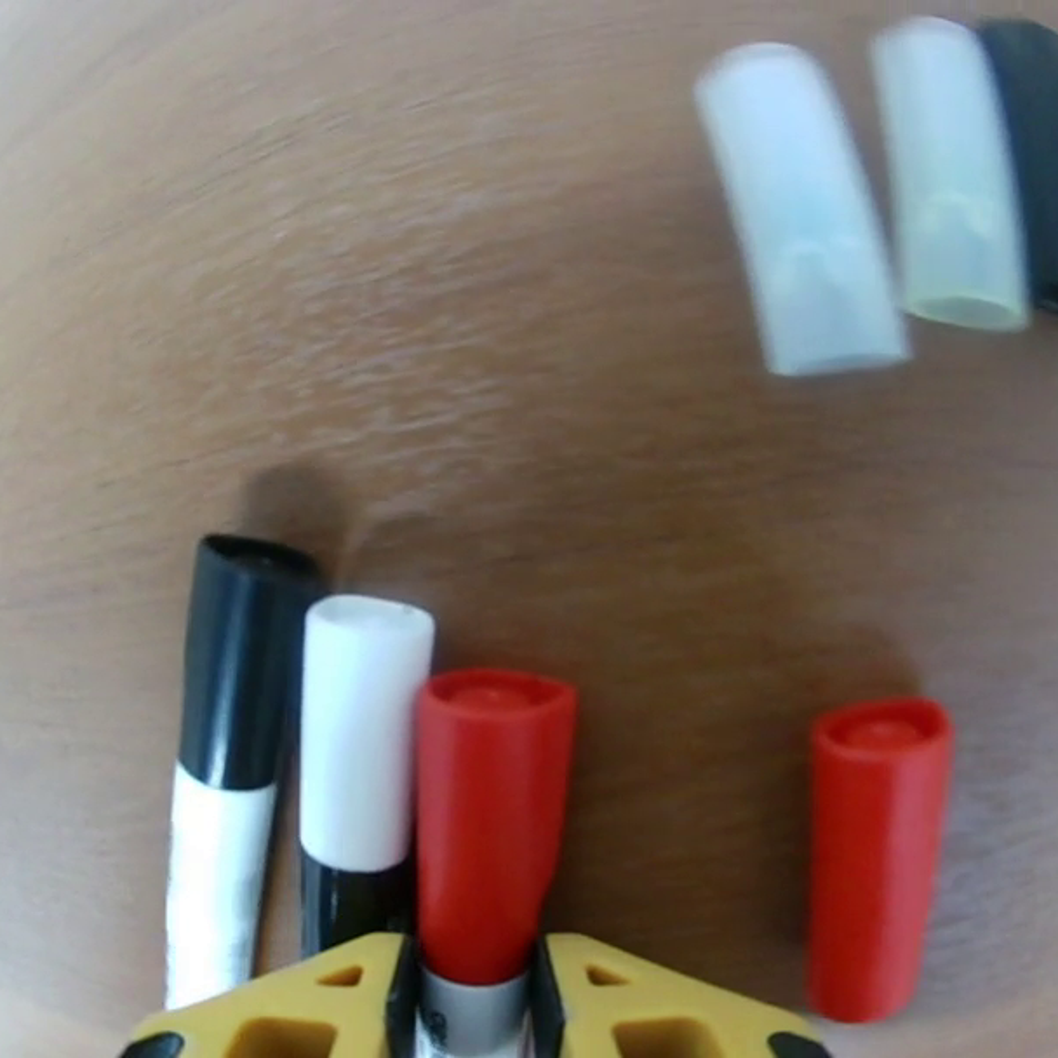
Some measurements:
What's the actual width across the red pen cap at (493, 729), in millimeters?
About 16mm.
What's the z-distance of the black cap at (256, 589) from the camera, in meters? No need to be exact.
Maybe 0.09m.
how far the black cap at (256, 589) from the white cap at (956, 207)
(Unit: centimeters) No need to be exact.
I'd say 9cm.
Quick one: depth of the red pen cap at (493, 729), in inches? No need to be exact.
The camera is 3in from the red pen cap at (493, 729).
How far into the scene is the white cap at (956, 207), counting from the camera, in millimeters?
It's 56mm away.
